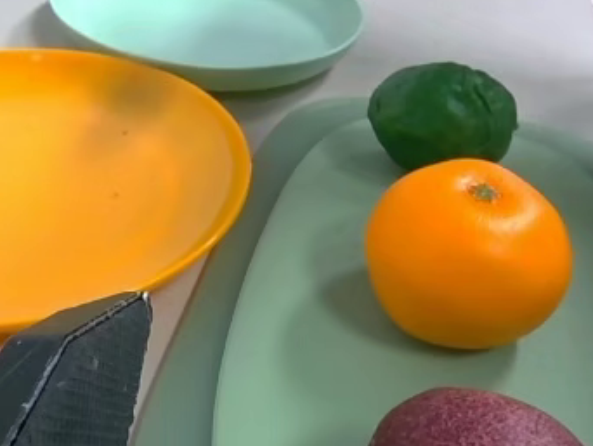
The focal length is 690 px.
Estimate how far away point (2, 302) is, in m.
0.248
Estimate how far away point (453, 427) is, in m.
0.169
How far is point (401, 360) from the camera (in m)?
0.252
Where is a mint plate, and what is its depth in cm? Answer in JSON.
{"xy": [203, 7], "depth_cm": 47.6}
